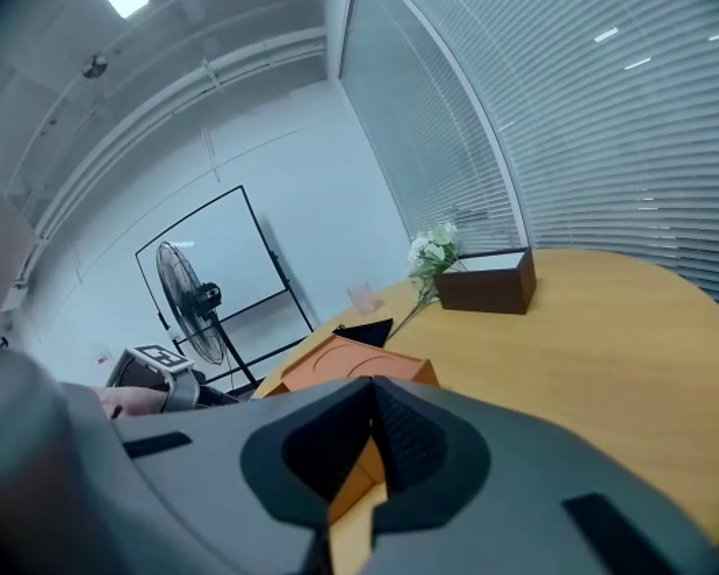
Query: Checking: how far is point (295, 109) from my camera right now?
Result: Around 4.9 feet
Query: Say which is nearer to the lens: point (339, 110) or point (515, 279).
Result: Point (515, 279)
Query: Which one is less deep in the scene, point (504, 230) or point (284, 277)?
Result: Point (504, 230)
Query: Could you tell me how far apart point (339, 110) and point (284, 277) really are?
Result: Around 5.2 feet
Query: Give the 3D distance separating point (504, 230) and point (377, 261).
Result: Around 3.8 feet
